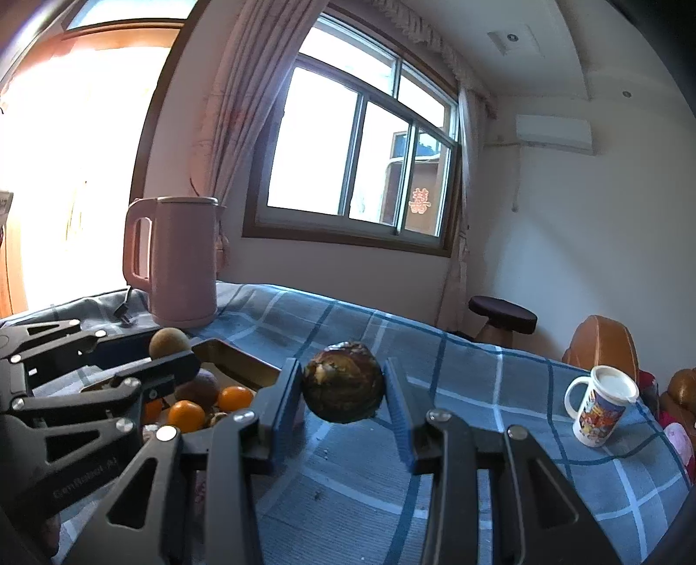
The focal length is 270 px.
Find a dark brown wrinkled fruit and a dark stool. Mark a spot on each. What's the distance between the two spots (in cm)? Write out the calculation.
Dark brown wrinkled fruit: pixel (344, 379), depth ~ 10.7 cm
Dark stool: pixel (506, 316), depth ~ 170.8 cm
Difference in the image plane ~ 124.3 cm
Depth difference = 170.8 - 10.7 = 160.1 cm
Straight-line distance = sqrt(difference in the image plane**2 + depth difference**2) = sqrt(124.3**2 + 160.1**2) = 202.7 cm
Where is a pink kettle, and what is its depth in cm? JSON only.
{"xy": [179, 281], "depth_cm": 39.2}
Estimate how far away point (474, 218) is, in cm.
235.6
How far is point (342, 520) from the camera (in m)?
0.15
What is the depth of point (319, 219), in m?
1.44
